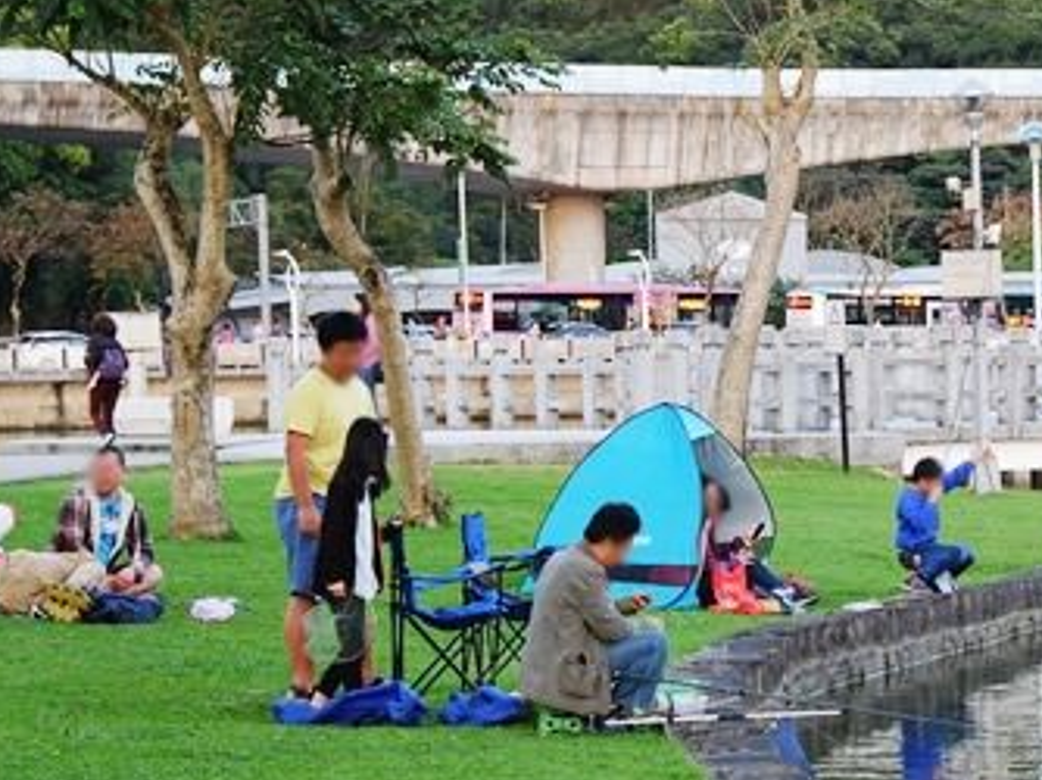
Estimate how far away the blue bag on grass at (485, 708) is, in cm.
1779.7
